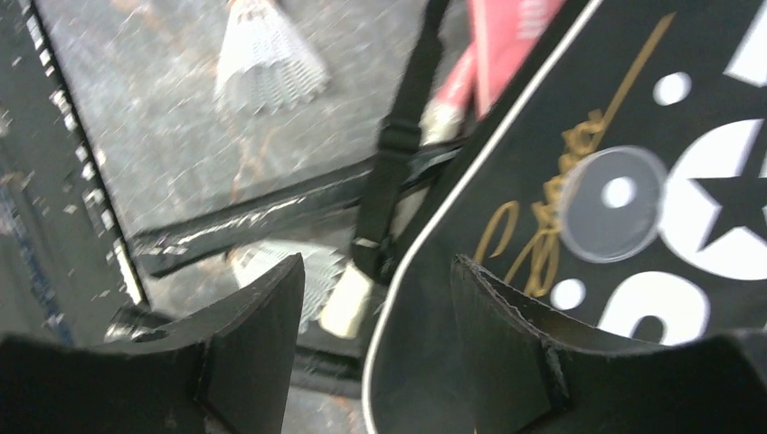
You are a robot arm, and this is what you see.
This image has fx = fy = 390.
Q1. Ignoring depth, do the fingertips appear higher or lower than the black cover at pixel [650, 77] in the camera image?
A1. Lower

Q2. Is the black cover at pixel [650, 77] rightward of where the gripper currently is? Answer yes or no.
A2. Yes

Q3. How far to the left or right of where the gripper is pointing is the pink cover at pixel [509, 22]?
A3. Right by 7.3 cm

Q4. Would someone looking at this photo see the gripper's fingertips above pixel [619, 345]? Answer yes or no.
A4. Yes

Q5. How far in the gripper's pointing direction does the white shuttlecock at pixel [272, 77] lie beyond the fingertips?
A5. 11.8 cm

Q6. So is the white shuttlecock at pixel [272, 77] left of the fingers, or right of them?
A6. Left

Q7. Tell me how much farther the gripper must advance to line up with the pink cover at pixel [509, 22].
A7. 14.0 cm

